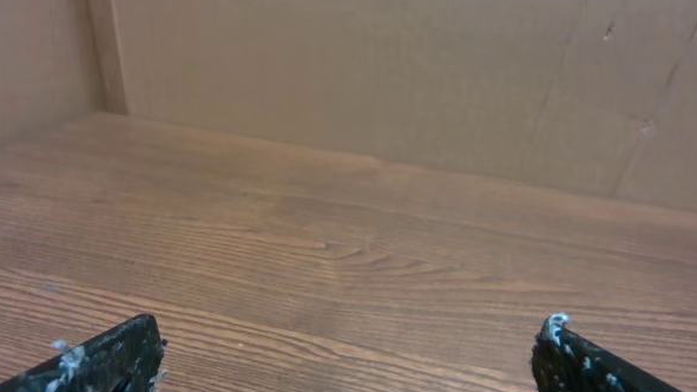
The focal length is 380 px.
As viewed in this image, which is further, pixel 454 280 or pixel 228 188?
pixel 228 188

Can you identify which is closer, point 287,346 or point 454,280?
point 287,346

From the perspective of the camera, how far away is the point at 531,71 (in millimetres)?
535

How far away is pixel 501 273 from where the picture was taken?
398mm

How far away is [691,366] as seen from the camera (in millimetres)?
312

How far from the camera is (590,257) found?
43.8cm

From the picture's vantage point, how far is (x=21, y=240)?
37.1cm

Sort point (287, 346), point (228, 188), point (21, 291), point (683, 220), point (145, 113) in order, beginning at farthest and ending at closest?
point (145, 113), point (683, 220), point (228, 188), point (21, 291), point (287, 346)

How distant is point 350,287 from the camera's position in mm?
357

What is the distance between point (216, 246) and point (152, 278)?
2.63 inches

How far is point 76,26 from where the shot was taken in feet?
2.062

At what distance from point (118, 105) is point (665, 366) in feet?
2.716

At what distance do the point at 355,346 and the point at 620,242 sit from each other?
385 millimetres

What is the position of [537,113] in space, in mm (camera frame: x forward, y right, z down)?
(559, 277, -120)

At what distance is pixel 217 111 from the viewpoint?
653mm

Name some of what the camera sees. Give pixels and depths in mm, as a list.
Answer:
- plain brown cardboard wall (386, 71): 572 mm

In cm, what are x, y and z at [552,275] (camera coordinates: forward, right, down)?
(40.2, 21.7, 8.5)

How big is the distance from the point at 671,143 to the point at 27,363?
766 millimetres
